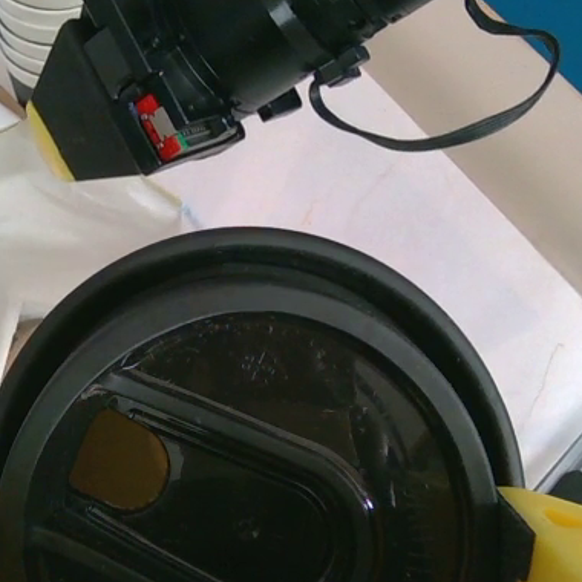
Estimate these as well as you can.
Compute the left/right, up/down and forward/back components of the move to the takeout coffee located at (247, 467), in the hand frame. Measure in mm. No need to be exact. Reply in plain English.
0 millimeters to the left, 11 millimeters up and 1 millimeter back in the gripper frame.
